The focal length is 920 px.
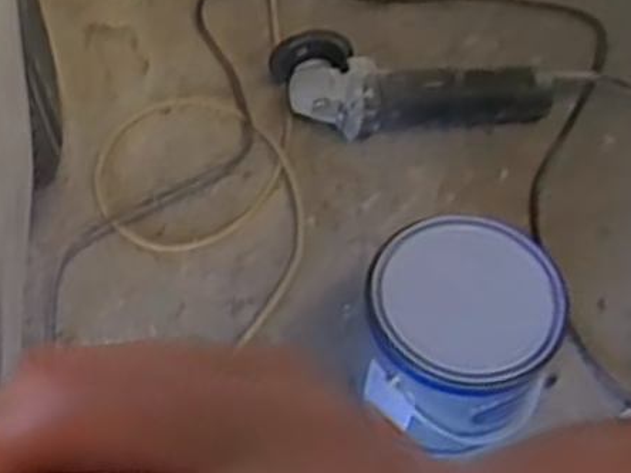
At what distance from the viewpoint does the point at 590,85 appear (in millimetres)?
1050

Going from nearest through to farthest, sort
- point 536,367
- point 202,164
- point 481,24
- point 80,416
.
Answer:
point 80,416 < point 536,367 < point 202,164 < point 481,24

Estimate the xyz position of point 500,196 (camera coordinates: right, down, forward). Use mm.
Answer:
(187, -40, 984)

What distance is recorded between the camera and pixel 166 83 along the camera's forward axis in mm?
1066

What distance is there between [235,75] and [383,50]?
184 millimetres

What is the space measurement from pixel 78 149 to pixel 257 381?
912 millimetres

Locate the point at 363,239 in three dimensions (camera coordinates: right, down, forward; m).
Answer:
(0.046, 0.003, 0.961)

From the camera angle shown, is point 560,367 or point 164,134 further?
point 164,134

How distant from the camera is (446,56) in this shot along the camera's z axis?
3.781 feet

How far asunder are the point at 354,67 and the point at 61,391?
891mm

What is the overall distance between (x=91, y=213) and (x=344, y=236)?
0.268m

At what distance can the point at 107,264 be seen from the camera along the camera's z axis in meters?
0.939

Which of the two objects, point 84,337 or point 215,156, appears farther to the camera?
point 215,156

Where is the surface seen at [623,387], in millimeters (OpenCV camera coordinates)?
(282, 141, 900)

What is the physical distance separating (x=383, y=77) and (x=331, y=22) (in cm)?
16.9

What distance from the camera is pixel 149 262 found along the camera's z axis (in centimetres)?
94.3

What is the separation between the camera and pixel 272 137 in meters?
1.025

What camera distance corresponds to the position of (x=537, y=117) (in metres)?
1.036

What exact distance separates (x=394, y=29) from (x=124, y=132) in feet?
1.096

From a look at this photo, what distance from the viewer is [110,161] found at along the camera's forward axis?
39.64 inches

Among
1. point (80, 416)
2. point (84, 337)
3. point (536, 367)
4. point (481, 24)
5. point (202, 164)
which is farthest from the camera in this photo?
point (481, 24)

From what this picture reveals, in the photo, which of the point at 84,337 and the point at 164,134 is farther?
the point at 164,134

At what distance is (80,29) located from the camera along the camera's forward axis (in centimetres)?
111.5
